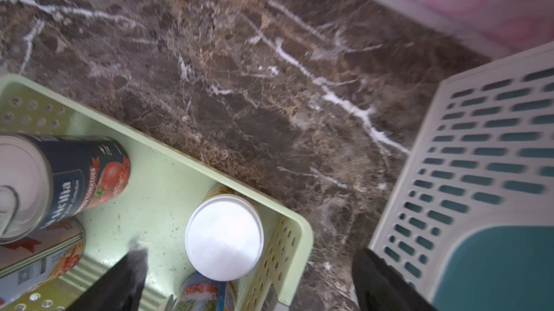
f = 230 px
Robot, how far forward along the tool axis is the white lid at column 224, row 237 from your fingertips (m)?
~0.077 m
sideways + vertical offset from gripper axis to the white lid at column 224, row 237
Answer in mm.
left: 19 mm, down: 74 mm
